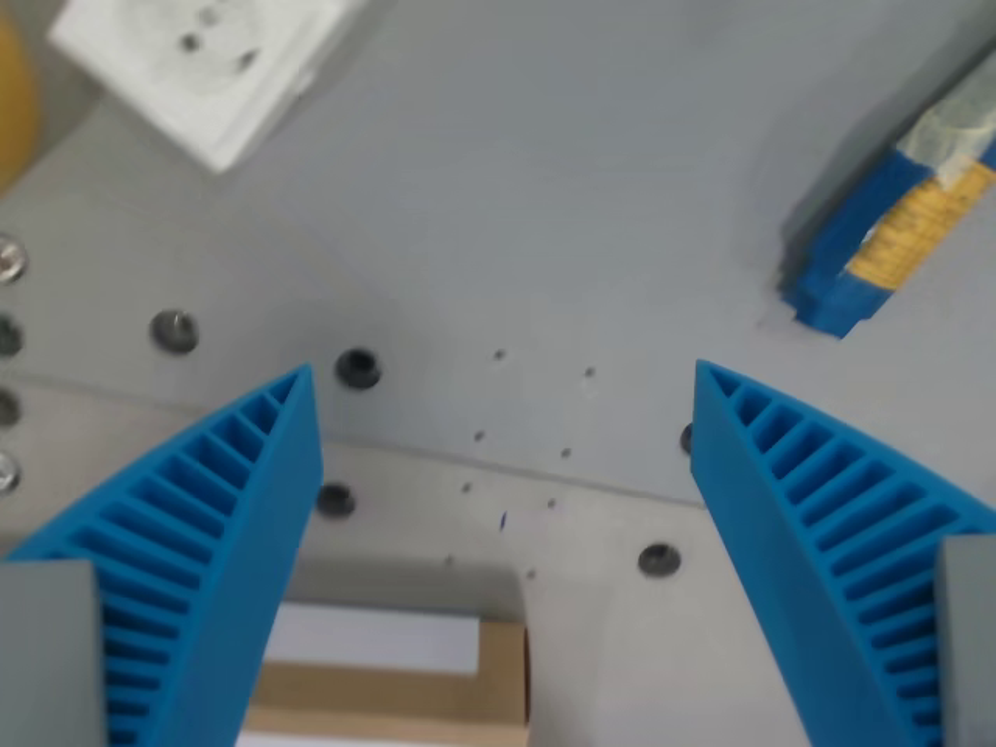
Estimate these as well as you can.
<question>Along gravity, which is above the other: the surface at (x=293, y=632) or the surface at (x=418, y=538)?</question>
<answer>The surface at (x=293, y=632) is higher.</answer>
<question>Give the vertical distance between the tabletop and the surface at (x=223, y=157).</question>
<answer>Its height is 0.048 metres.</answer>
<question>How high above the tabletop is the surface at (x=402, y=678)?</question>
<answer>It's 0.045 metres up.</answer>
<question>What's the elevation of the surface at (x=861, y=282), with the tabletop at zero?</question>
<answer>Its height is 0.032 metres.</answer>
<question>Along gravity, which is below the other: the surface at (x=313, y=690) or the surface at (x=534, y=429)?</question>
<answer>It's the surface at (x=534, y=429).</answer>
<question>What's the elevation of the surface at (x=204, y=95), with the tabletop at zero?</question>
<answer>Its height is 0.047 metres.</answer>
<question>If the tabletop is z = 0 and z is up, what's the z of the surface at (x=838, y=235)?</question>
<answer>It's 0.025 metres up.</answer>
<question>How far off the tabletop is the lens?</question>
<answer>It's 0.334 metres up.</answer>
